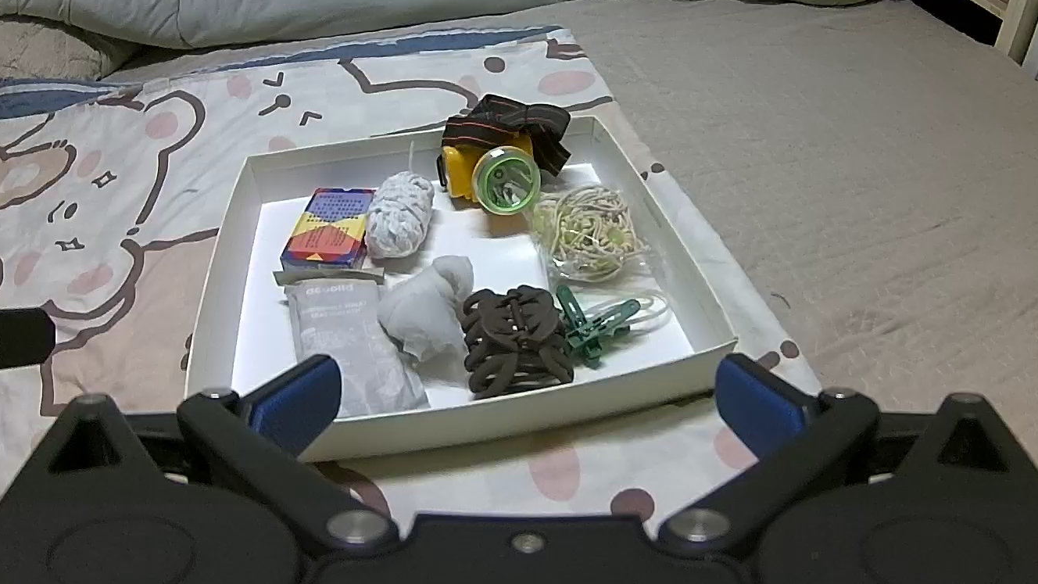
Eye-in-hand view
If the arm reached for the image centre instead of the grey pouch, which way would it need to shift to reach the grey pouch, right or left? Left
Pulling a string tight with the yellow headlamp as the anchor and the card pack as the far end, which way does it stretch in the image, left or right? Left
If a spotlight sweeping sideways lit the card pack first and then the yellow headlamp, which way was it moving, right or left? Right
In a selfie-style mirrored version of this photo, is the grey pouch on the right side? Yes
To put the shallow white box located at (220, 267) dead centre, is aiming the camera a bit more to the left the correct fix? Yes
